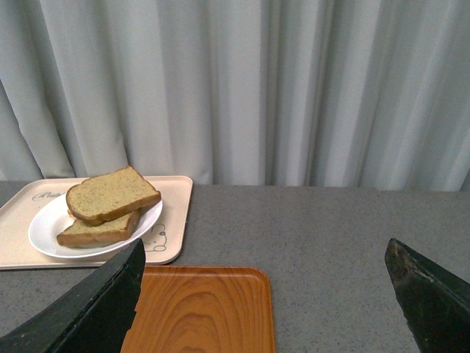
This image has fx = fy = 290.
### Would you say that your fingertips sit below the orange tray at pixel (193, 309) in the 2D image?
no

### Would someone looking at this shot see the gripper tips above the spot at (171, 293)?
yes

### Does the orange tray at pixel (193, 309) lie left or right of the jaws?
left

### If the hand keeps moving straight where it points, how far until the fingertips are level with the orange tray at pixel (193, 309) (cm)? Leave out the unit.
18.0

